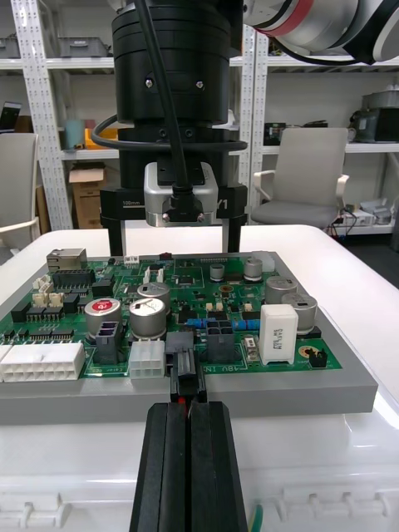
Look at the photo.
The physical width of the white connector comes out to 0.6 inches.
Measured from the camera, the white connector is 5.4 inches away.
